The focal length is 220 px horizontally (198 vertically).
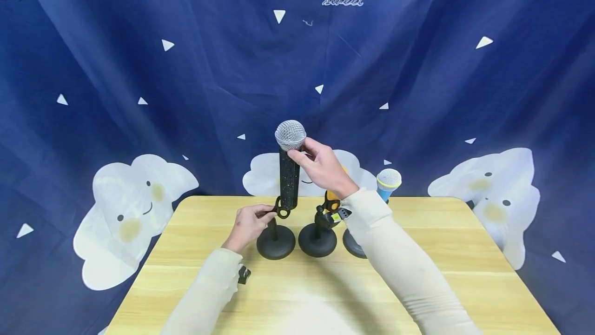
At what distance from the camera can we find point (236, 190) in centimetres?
77.1

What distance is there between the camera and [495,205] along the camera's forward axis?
64.0 cm

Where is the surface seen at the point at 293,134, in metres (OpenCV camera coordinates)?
(-0.010, -0.059, 0.350)

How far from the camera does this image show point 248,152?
2.198 ft

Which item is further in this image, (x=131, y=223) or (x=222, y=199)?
(x=222, y=199)

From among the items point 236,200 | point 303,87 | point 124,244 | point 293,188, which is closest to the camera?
point 293,188

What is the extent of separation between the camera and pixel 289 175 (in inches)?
16.43

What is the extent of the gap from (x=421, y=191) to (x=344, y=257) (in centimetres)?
37.9

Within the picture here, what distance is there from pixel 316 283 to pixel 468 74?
0.644 m

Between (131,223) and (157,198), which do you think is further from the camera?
(157,198)

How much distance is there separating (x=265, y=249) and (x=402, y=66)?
0.612 meters

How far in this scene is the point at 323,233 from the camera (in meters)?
0.647

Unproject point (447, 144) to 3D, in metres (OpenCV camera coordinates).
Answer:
(0.409, -0.070, 0.605)

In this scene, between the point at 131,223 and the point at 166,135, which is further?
the point at 166,135

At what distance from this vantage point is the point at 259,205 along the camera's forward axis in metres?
0.507

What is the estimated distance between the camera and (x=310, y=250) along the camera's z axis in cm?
62.1

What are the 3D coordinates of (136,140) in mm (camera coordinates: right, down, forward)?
(-453, -82, 605)

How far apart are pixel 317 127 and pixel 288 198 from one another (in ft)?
0.763

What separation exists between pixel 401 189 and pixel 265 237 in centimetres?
49.4

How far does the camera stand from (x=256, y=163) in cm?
70.3

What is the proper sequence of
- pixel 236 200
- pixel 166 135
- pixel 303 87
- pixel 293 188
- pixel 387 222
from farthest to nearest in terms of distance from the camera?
pixel 236 200
pixel 166 135
pixel 303 87
pixel 293 188
pixel 387 222

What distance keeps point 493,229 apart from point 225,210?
83.2 cm

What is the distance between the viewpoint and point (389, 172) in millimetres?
474
